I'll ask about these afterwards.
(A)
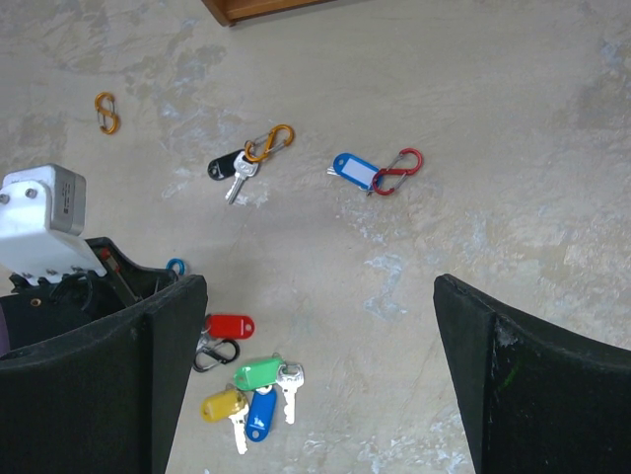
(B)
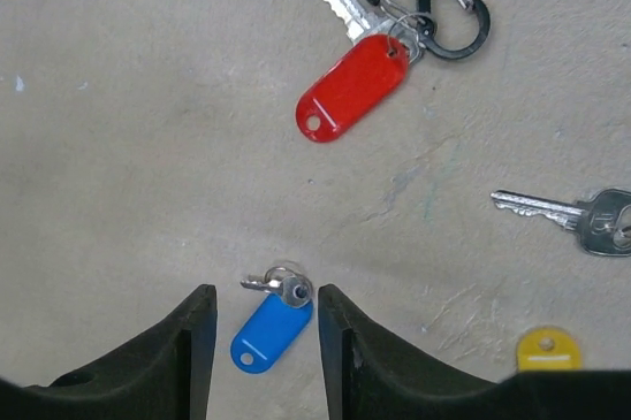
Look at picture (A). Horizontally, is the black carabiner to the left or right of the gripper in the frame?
Left

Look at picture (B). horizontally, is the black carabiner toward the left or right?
Right

